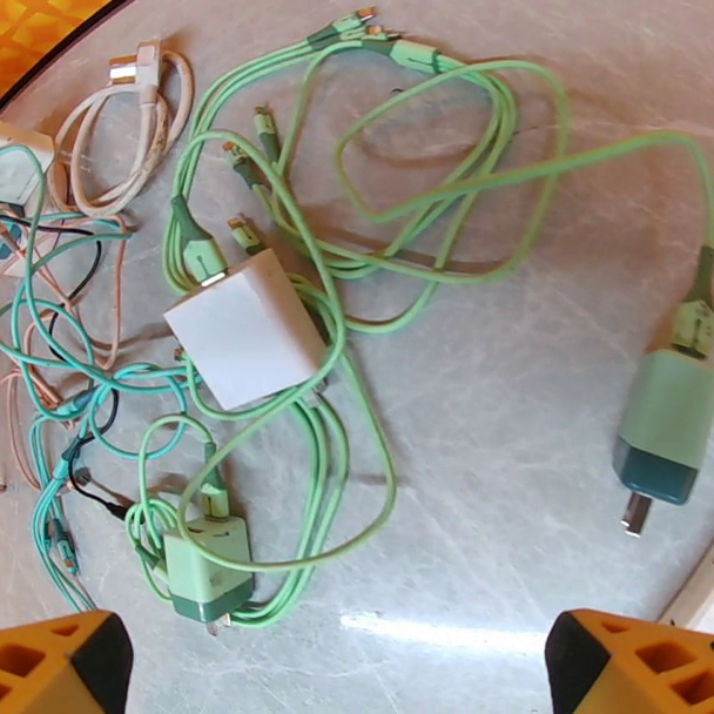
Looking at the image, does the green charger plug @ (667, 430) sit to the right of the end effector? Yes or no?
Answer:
yes
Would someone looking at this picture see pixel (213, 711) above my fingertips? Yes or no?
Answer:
no
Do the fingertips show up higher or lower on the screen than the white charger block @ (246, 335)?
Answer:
lower
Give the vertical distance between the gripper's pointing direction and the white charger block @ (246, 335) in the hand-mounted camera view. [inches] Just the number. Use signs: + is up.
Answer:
+0.6
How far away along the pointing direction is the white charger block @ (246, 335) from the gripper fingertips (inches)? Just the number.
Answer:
4.6
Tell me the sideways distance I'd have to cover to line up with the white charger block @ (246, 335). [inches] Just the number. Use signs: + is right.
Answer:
-1.5
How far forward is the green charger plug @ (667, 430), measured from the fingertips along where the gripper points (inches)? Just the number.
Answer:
1.9
